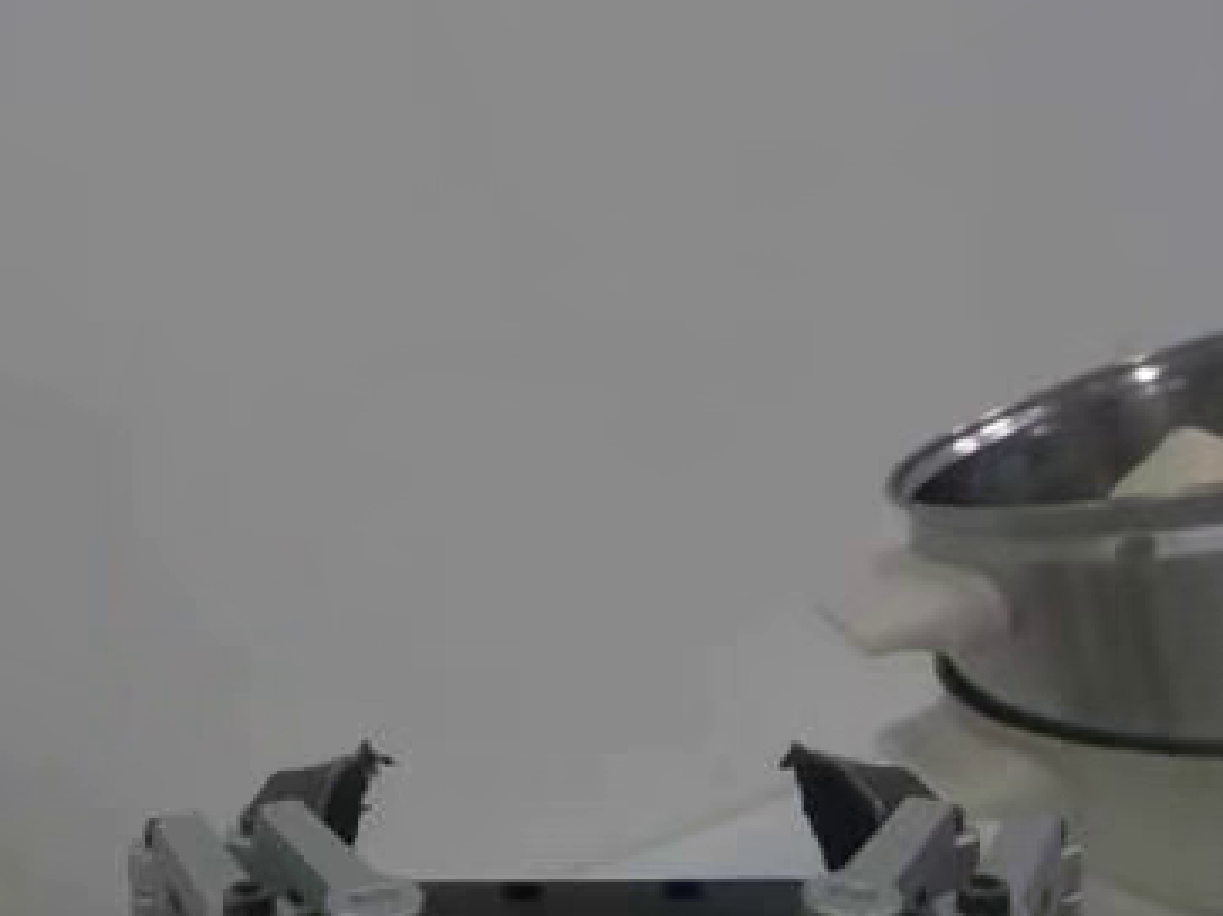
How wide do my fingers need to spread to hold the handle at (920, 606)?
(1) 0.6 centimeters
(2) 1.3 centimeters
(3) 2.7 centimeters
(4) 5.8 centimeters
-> (4)
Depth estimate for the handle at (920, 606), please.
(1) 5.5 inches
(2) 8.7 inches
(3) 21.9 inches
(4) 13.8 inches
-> (4)
